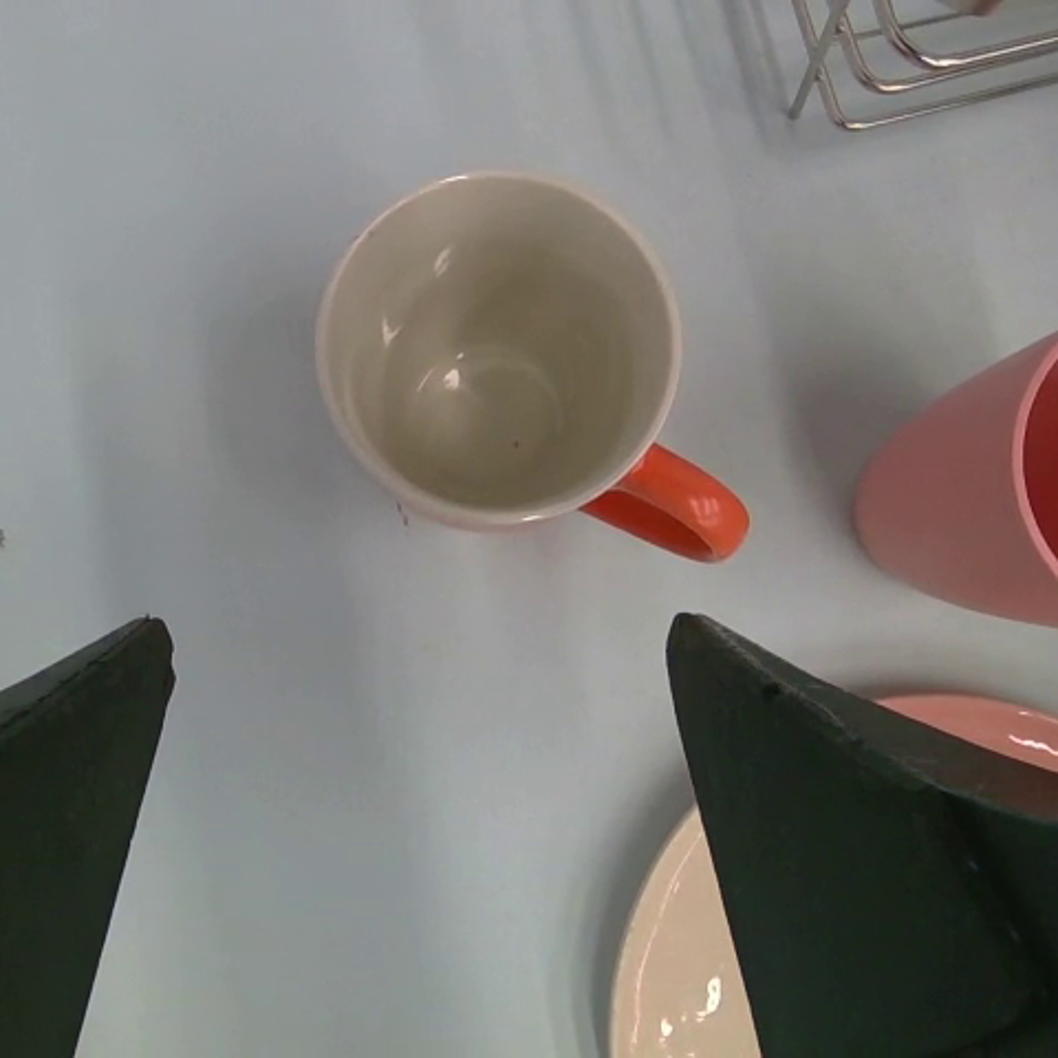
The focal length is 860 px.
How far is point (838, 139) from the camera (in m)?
0.294
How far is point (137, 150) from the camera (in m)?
0.303
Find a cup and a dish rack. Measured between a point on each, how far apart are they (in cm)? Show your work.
Cup: at (499, 342), depth ≈ 28.1 cm
Dish rack: at (931, 60), depth ≈ 29.1 cm
Gap in the image plane ≈ 17.9 cm
Depth gap = 29.1 - 28.1 = 1.0 cm
Distance = sqrt(gap in the image plane^2 + depth gap^2) = sqrt(17.9^2 + 1.0^2) = 17.9 cm
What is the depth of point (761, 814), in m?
0.109
